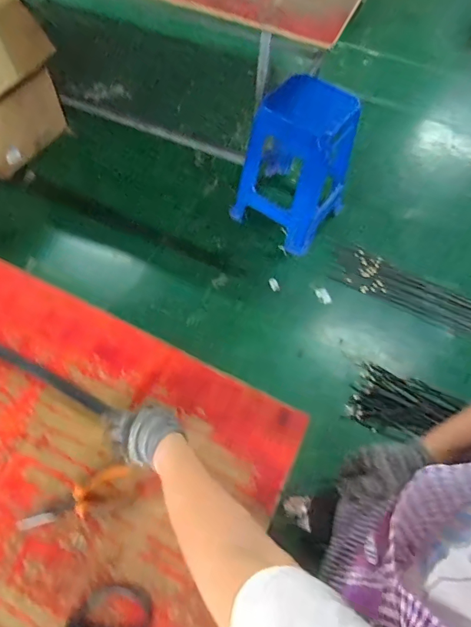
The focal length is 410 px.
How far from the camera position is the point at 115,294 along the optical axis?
1.649 metres

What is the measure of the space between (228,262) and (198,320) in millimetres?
283

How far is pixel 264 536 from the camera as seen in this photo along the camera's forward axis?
399 millimetres

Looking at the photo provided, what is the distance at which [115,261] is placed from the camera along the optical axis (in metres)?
1.666

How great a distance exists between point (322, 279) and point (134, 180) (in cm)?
105.2

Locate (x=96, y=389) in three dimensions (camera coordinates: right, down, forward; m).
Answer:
(-0.231, 0.126, 0.682)

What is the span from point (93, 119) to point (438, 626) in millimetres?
2127

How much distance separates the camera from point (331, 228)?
2066mm

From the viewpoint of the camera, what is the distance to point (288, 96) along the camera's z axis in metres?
1.501

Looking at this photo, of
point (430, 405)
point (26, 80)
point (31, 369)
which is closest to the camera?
point (31, 369)

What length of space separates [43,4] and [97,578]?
2588 mm

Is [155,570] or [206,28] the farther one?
[206,28]

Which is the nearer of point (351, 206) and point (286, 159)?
point (286, 159)

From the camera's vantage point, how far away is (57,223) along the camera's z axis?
67.77 inches

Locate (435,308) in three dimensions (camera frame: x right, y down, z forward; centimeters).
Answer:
(86.8, -2.2, 177.9)

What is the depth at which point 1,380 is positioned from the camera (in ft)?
2.233

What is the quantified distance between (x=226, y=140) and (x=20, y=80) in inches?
40.16

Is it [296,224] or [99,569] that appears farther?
[296,224]

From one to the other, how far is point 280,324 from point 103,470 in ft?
3.714

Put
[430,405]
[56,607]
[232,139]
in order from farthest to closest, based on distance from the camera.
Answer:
[232,139], [430,405], [56,607]

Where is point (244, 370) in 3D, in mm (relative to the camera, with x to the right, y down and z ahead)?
(36, 222, 1607)

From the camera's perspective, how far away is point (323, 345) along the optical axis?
5.334 feet

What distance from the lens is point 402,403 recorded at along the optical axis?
1.508 meters
